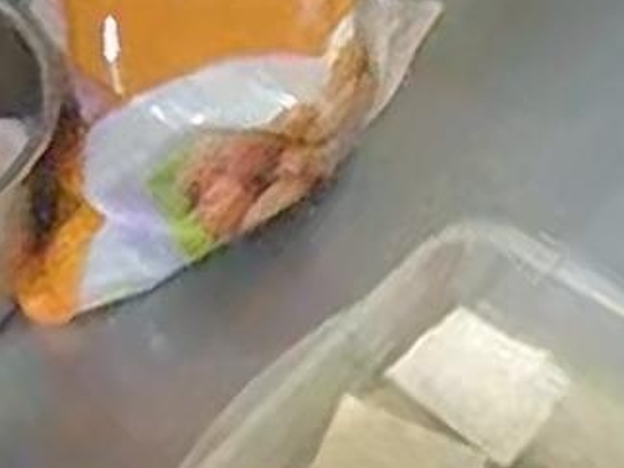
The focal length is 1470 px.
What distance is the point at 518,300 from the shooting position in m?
0.454

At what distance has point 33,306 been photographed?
536 millimetres

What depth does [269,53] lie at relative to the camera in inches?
19.68

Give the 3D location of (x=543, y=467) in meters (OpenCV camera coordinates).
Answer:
(0.066, 0.066, 0.441)

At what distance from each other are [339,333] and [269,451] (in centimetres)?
3.9

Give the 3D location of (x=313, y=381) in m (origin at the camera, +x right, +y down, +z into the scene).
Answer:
(0.000, 0.042, 0.424)

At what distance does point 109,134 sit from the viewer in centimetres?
50.6

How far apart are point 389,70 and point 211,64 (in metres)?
0.141

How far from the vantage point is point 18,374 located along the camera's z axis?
1.767 feet

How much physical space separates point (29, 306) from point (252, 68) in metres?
0.122

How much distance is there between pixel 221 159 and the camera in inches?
20.60

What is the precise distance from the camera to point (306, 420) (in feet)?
1.424

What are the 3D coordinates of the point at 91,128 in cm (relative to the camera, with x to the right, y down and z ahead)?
(-7.6, -3.6, 50.4)

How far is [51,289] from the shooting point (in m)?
0.535

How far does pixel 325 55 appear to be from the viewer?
50.7 cm
